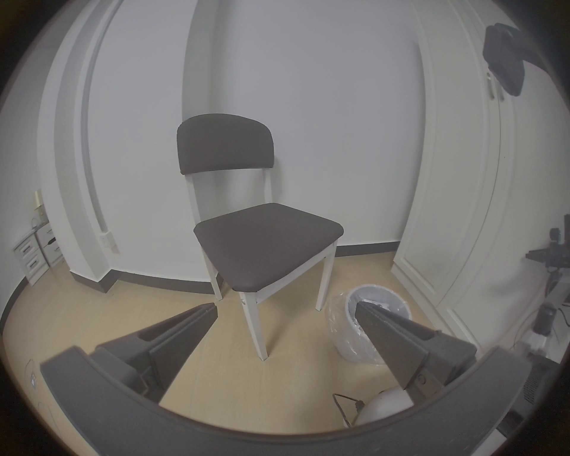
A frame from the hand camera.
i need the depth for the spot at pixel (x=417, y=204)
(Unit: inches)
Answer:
~25.2 in
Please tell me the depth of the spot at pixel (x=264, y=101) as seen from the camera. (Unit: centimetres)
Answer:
~60.8 cm
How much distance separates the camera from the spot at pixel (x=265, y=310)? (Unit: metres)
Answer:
~0.673 m
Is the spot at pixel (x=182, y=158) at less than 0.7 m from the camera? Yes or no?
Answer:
Yes
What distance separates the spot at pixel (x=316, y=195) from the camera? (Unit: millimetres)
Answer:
~848 mm
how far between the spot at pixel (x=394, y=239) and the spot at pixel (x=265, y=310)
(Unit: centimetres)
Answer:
~104.9 cm
